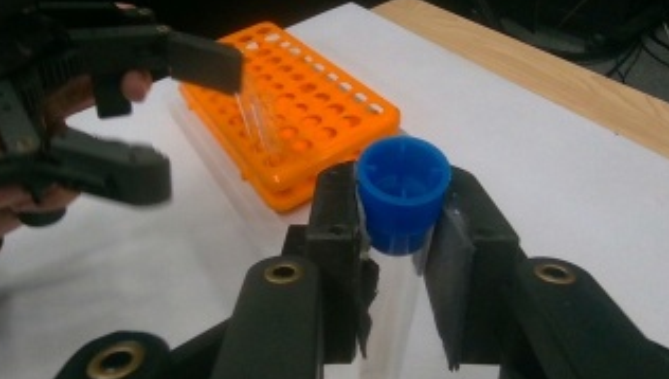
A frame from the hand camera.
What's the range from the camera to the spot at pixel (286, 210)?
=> 0.353 m
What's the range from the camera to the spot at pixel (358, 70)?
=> 0.499 m
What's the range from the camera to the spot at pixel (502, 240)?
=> 0.068 m
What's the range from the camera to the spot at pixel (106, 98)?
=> 0.242 m
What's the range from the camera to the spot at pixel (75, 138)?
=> 0.171 m
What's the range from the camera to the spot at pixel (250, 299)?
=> 0.064 m
